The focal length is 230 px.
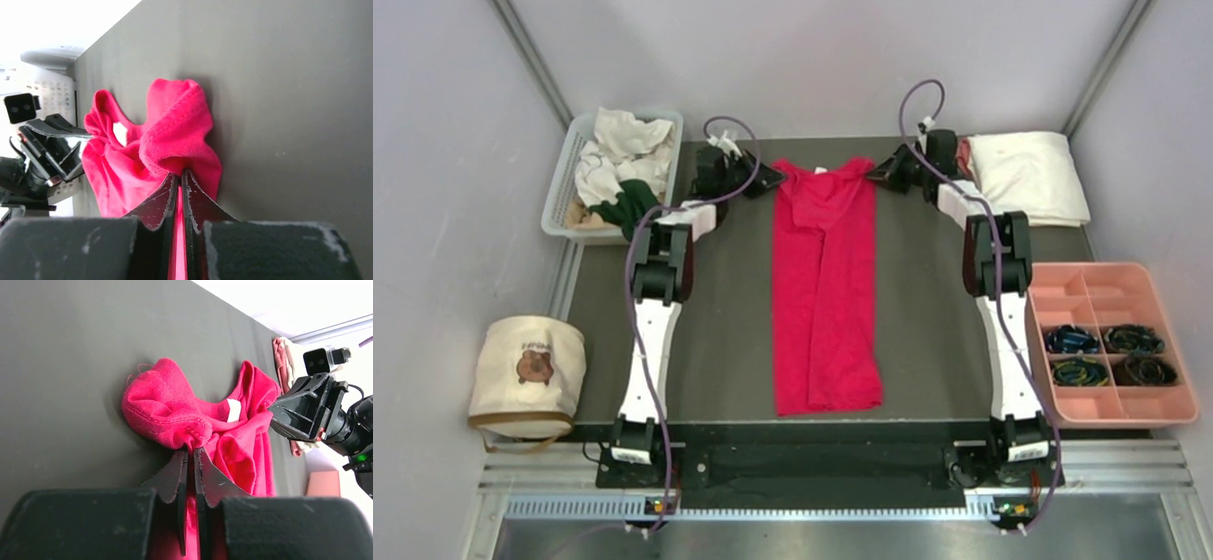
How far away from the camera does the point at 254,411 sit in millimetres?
247

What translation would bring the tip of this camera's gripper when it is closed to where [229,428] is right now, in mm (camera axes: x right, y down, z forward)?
(32, -13, 38)

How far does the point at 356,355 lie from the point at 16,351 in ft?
2.549

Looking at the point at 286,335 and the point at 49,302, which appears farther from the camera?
the point at 286,335

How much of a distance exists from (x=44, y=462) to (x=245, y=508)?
82mm

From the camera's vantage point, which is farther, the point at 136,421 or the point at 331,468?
the point at 331,468

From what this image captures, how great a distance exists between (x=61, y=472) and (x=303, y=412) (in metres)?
0.323

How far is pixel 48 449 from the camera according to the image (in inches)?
3.43

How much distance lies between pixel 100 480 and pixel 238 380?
202 millimetres

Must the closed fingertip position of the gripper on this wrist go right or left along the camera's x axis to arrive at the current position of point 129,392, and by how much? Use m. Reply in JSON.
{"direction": "left", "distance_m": 0.032}

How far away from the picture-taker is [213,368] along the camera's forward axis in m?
0.222

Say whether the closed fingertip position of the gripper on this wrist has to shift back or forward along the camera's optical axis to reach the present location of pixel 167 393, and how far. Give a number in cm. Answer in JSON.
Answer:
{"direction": "back", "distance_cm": 1.8}

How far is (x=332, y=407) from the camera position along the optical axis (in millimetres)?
319

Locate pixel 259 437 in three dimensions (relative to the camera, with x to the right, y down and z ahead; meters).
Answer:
(0.078, 0.019, 0.253)

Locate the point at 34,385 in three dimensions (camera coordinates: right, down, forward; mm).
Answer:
(-59, -13, 86)

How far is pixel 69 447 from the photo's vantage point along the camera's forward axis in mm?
94

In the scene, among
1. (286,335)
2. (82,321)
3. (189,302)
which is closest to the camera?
(82,321)

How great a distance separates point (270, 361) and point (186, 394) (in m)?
0.369

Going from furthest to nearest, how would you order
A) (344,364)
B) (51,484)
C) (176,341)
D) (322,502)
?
(344,364)
(176,341)
(51,484)
(322,502)

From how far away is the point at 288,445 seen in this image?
505mm

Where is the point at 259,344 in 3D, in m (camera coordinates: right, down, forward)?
(0.122, -0.132, 0.395)

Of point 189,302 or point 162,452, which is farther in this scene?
point 189,302

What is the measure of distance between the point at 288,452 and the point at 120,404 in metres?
0.458

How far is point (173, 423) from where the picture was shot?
12.3cm

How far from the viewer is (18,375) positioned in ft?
0.268

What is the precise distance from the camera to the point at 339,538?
0.097 ft

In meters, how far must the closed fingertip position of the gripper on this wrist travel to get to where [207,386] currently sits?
0.077
